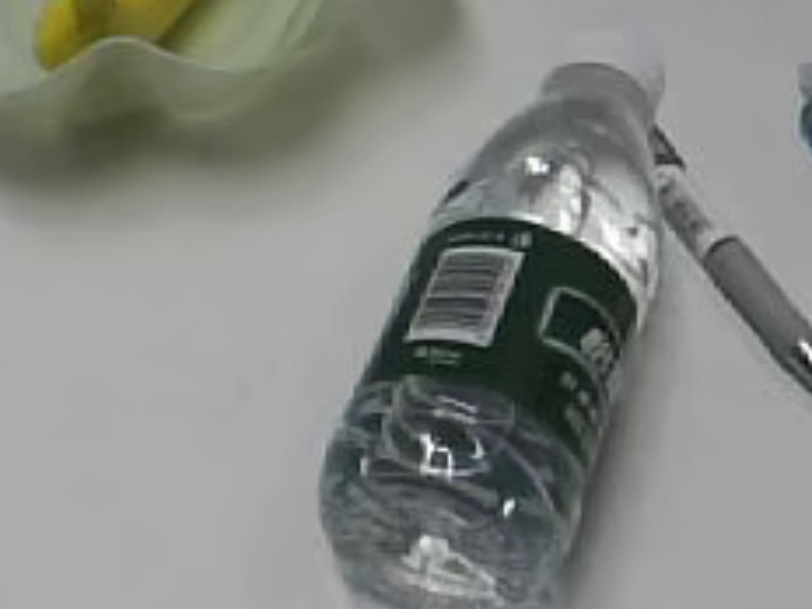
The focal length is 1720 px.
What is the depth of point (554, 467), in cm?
37.6
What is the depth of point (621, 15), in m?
0.547
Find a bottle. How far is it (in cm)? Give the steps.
Location: (467, 435)
Edges: (404, 287), (623, 360)
Apparent size = √((623 - 404)² + (360 - 287)²) = 231 px
Actual size ≈ 5.4 cm
Distance from the camera = focal length × actual size / apparent size = 1720 × 5.4 / 231 = 40.2 cm
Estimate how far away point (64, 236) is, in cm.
50.6
